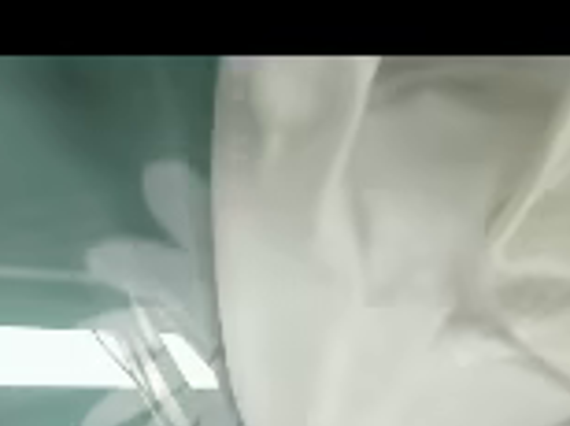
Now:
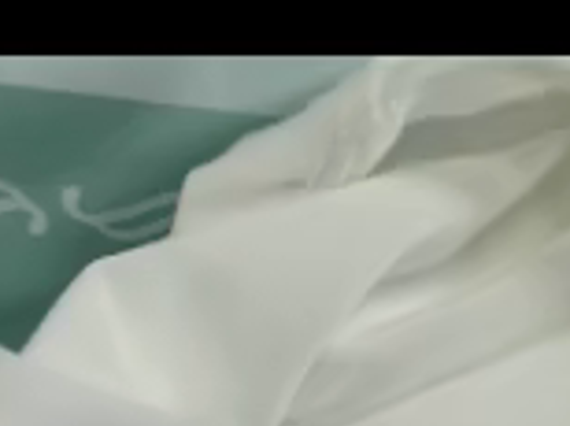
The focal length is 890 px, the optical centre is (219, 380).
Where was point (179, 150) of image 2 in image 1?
out of view
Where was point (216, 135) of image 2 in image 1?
out of view
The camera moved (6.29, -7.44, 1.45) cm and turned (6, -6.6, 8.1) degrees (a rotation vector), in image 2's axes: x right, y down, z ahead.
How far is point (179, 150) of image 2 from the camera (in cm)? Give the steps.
Match in image 1: out of view, so can't triangulate
Depth: about 15.4 cm
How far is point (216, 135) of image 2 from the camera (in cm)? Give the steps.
Match in image 1: out of view, so can't triangulate
Depth: about 15.6 cm
